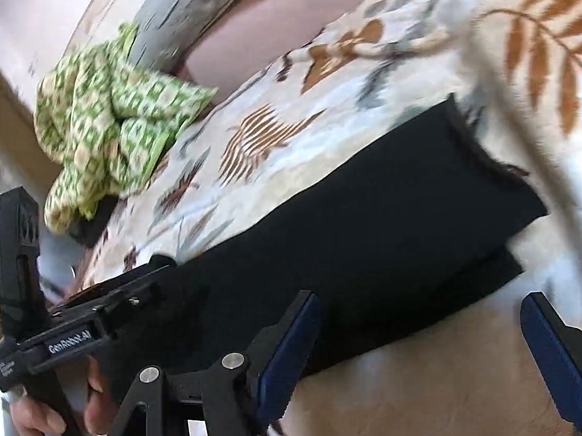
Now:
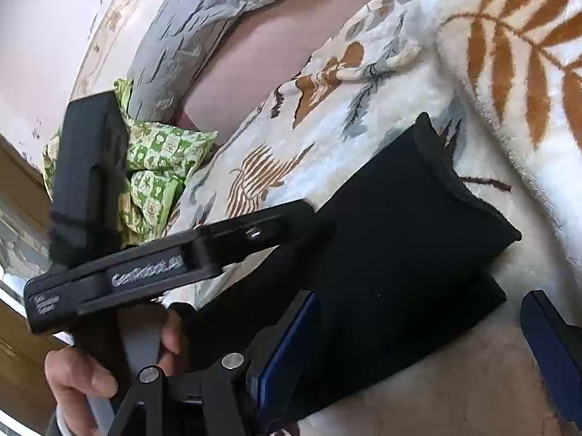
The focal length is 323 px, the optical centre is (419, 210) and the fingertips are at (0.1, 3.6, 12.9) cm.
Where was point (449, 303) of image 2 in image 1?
[468, 271]
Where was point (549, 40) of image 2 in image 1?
[581, 49]
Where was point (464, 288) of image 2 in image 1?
[481, 260]
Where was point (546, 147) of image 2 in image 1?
[574, 139]
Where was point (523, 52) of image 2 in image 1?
[558, 54]
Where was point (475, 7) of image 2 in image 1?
[517, 6]
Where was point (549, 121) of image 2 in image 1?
[577, 118]
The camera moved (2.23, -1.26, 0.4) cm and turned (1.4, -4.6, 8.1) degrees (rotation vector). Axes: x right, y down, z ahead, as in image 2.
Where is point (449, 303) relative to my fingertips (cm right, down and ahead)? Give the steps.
Match in image 1: (468, 271)
Lens distortion: small
With the camera's turn undone = (468, 271) rotated by (-1.4, 4.6, -8.1) degrees = (504, 271)
Shift in x = 504 - 449 = 55 px
Pixels from centre = 504 - 419 = 85 px
Depth = (focal length * move right - pixels from centre * move ahead) / shift = (323 * 2.23 - 85 * 0.4) / 55 = (720.29 - 34) / 55 = 686.29 / 55 = 12.5 cm
Right of the camera = (x - centre x) * depth / focal length = (449 - 419) * 12.5 / 323 = 1.2 cm
Down from the camera = (y - centre y) * depth / focal length = (303 - 210) * 12.5 / 323 = 3.6 cm
From the fingertips = (right, down, depth) - fingertips = (1.2, 3.6, 12.5) - (0.1, 3.6, 12.9) = (1.1, 0.0, -0.4) cm
Is that point where the fingertips would close? yes
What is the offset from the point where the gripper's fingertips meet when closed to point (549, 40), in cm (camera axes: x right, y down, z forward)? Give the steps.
Match in image 1: (581, 49)
Lens distortion: too large to triangulate
Depth by eye ≈ 13.3 cm
Right of the camera ≈ 6.4 cm
Down from the camera ≈ -8.3 cm
From the fingertips = (right, down, depth) - fingertips = (6.4, -8.3, 13.3) - (0.1, 3.6, 12.9) = (6.3, -11.9, 0.4) cm
Is that point where the fingertips would close? no
